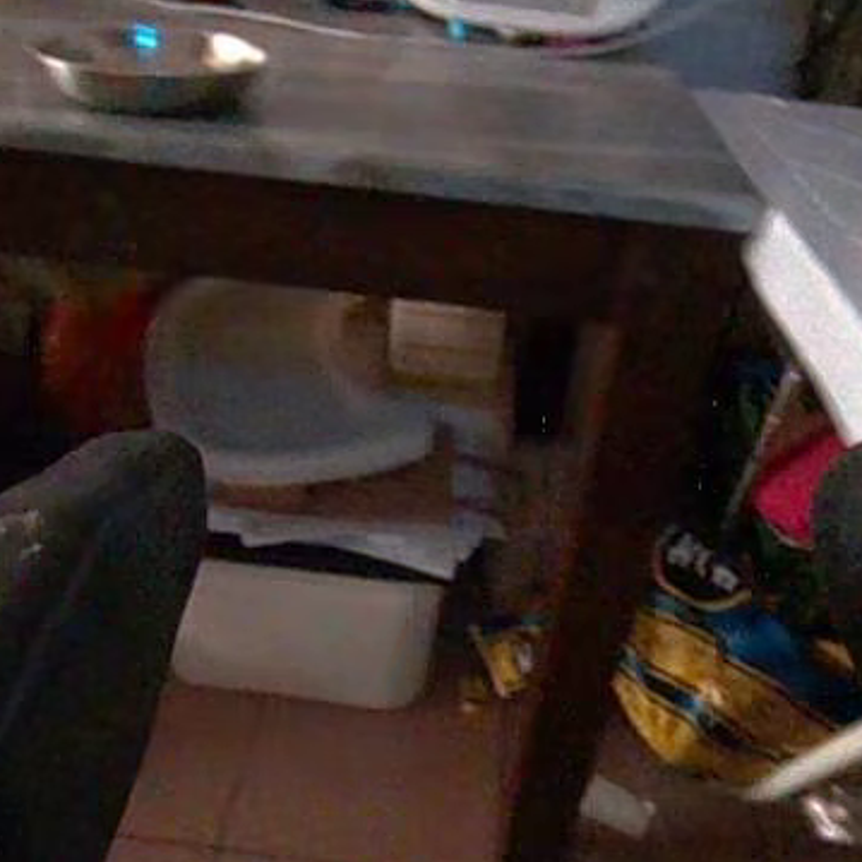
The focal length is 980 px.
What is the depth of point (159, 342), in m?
1.108
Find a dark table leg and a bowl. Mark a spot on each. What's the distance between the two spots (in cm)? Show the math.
Dark table leg: pixel (680, 277), depth ≈ 55.6 cm
Bowl: pixel (169, 82), depth ≈ 53.7 cm
Difference in the image plane ≈ 30.4 cm
Depth difference = 55.6 − 53.7 = 1.9 cm
Distance = √(difference in the image plane² + depth difference²) = √(30.4² + 1.9²) = 30.5 cm
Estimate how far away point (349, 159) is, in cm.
52.7
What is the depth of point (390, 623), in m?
1.011
